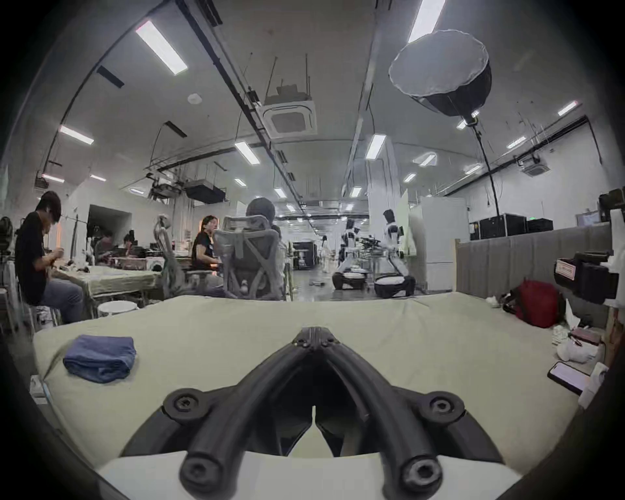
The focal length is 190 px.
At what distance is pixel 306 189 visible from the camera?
8.39m

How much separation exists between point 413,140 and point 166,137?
921.9cm

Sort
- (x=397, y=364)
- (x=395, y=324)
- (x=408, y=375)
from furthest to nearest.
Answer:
(x=395, y=324)
(x=397, y=364)
(x=408, y=375)

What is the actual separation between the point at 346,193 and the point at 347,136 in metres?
2.72

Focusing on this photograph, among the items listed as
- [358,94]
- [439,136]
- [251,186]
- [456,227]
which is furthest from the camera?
[251,186]

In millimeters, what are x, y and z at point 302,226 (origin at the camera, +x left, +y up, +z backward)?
(459, 1056, -8049)

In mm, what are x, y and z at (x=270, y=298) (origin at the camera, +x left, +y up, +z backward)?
(344, -386, -1449)

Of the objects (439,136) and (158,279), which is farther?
(439,136)

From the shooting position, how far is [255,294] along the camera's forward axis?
55.12 inches

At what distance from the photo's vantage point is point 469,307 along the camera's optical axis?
70.0 cm

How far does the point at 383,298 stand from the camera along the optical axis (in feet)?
9.79

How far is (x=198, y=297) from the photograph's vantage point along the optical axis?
3.618 feet

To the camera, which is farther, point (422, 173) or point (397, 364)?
point (422, 173)

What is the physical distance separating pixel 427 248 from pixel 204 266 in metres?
3.38

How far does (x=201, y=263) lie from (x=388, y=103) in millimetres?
5975

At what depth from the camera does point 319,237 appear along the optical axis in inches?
311.82

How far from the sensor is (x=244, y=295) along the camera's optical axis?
138.5 cm

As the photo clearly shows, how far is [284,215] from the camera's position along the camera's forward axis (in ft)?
27.17

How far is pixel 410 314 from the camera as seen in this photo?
2.505ft

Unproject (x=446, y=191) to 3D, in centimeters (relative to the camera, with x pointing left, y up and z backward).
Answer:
(-562.8, 248.3, -629.8)

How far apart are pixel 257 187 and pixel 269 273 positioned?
7.16 meters

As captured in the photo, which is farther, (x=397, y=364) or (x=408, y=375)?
(x=397, y=364)

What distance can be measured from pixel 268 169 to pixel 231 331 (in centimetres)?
740.1
